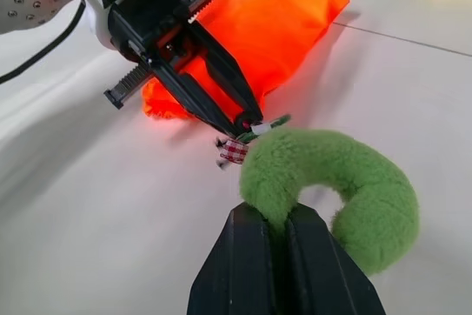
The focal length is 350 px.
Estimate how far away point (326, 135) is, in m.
0.095
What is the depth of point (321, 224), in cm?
7.7
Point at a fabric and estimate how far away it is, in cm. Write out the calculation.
Pixel: (375, 226)
Edge pixels: (246, 157), (417, 231)
Apparent span = sqrt((417 - 246)**2 + (231 - 157)**2) = 186 px
Actual span ~ 4.9 cm
Distance from the camera = focal length * actual span / apparent span = 350 * 4.9 / 186 = 9.2 cm
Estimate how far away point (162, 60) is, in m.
0.201
